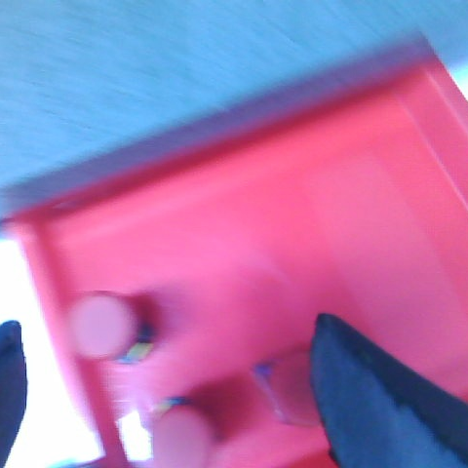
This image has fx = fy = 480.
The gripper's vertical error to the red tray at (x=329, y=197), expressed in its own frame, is 1.3 in down.
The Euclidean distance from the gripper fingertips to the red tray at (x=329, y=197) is 10.3 in.
